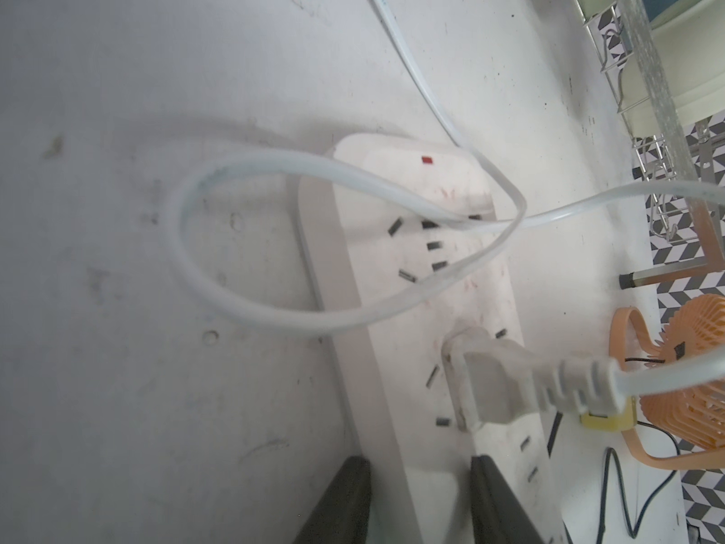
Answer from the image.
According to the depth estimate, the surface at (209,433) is 8 cm from the camera.
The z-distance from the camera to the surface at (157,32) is 8 cm.
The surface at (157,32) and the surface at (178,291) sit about 6 cm from each other.
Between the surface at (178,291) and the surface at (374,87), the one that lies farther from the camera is the surface at (374,87).
